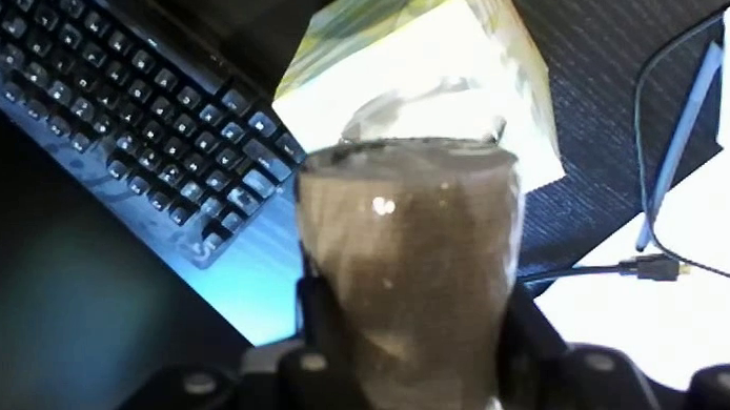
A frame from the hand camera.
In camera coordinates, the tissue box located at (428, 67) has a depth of 15.2 inches.
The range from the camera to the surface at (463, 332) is 6.1 inches.
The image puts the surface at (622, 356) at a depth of 5.3 inches.
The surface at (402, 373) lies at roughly 6.1 inches from the camera.
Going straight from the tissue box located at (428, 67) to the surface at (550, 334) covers 10.0 inches.
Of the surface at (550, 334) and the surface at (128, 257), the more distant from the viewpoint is the surface at (128, 257).
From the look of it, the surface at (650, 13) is 19.5 inches from the camera.
